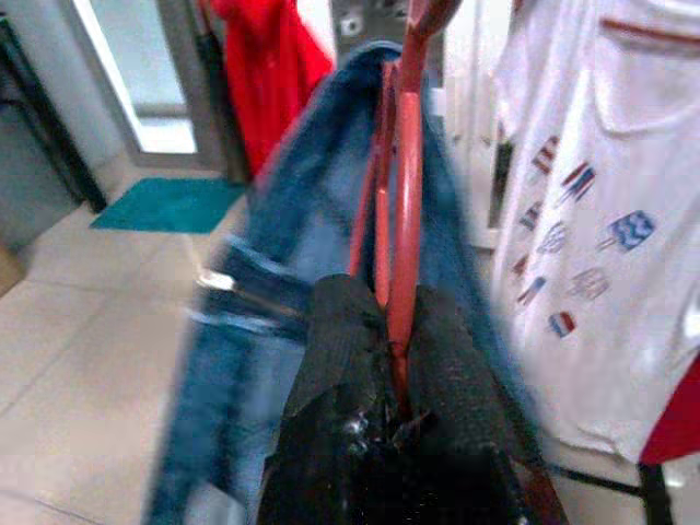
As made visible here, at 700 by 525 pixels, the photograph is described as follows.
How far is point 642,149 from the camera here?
0.439m

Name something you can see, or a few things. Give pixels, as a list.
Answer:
- red hanger [403, 186]

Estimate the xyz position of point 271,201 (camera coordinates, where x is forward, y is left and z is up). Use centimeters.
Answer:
(17.3, 3.1, 2.2)

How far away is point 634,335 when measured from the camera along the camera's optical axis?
1.793 ft

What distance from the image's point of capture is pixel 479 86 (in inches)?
37.75

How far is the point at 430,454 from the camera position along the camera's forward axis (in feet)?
0.198

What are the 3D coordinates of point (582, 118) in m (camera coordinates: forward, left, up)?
(0.483, -0.252, 0.151)

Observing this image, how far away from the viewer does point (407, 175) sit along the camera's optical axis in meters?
0.077

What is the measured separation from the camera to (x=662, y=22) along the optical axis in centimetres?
39.0

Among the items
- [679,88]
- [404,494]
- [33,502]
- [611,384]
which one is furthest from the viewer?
[33,502]

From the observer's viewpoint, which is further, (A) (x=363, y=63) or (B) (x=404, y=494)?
(A) (x=363, y=63)

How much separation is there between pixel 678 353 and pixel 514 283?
0.211 metres

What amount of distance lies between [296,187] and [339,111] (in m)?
0.035

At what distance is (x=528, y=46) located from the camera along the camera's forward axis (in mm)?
526

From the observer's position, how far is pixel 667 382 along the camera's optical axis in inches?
22.17

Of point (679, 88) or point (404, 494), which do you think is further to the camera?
point (679, 88)

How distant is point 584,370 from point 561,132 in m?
0.342

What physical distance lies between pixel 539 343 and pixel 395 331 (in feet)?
2.173
